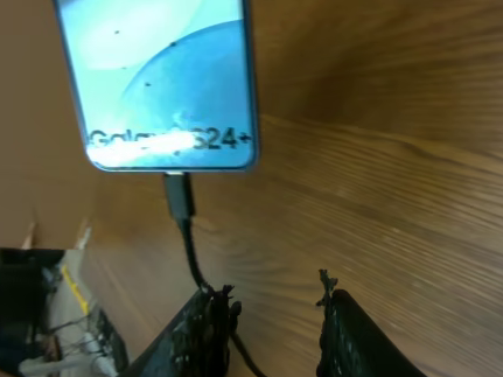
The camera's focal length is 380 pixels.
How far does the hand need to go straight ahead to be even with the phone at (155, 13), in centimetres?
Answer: 7.5 cm
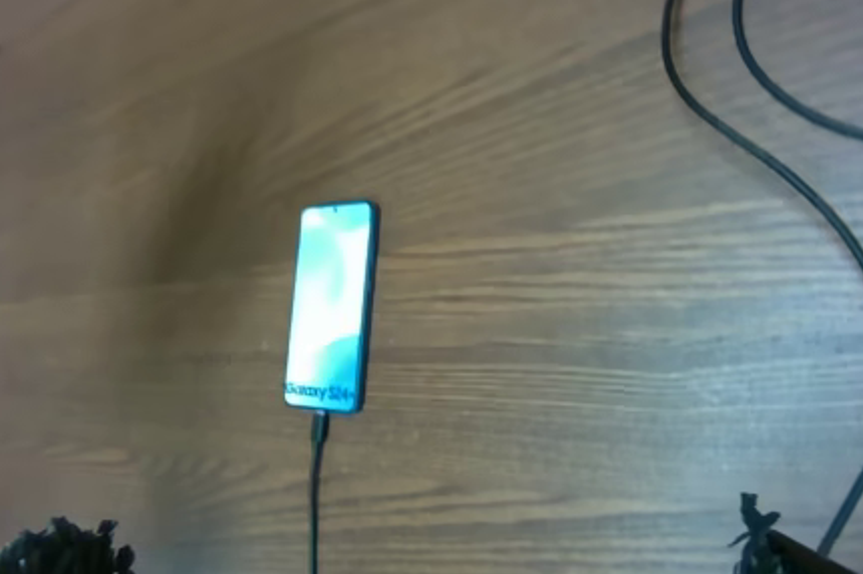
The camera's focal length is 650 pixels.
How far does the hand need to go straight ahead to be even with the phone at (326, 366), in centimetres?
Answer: 36.0 cm
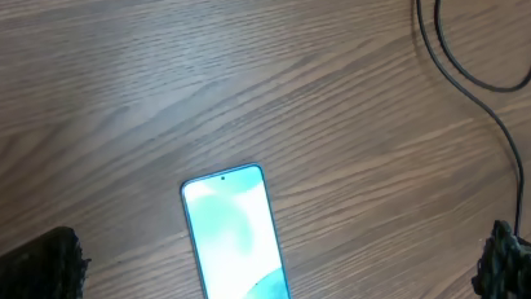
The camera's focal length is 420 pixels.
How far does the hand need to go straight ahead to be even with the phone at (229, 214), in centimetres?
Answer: 22.4 cm
